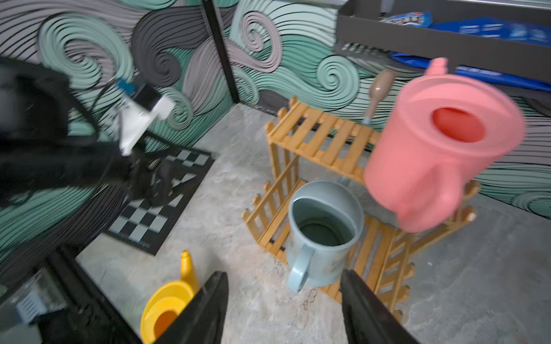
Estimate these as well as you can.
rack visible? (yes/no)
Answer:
yes
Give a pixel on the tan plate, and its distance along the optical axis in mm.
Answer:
I don't see a tan plate.
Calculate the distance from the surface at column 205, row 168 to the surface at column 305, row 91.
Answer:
~411 millimeters
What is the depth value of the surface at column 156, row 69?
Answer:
~581 millimeters
